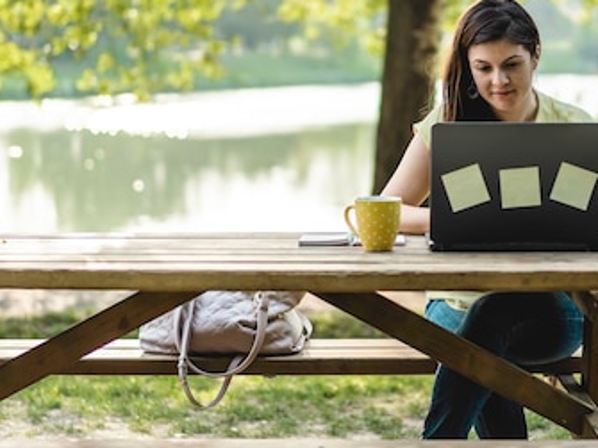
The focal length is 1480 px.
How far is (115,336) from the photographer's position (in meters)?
3.10

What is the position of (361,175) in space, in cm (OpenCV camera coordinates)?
(126, -97, 2987)

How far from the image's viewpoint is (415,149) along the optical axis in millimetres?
3547

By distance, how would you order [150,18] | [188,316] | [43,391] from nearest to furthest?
1. [188,316]
2. [43,391]
3. [150,18]

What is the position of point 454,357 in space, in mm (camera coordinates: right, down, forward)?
(334, 288, 3174)

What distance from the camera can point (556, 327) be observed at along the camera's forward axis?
3416 mm

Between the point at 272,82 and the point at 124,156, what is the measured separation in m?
19.8

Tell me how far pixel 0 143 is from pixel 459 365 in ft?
111

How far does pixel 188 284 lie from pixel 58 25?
914cm

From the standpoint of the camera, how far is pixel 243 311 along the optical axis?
3.42 meters

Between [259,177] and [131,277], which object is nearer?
[131,277]

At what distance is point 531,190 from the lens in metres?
2.98

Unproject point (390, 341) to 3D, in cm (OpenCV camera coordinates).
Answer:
(23, 30, 376)

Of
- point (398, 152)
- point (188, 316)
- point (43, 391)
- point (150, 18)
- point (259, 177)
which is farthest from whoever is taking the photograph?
point (259, 177)

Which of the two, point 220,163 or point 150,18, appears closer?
point 150,18

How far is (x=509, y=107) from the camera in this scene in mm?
3506

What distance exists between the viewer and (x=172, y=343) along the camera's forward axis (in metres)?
3.45

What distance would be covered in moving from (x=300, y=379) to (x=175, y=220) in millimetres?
17287

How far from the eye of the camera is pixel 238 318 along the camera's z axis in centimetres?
339

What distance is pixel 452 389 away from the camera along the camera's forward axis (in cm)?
333

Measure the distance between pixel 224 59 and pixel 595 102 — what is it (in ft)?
64.9

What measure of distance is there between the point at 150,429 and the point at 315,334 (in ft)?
8.33
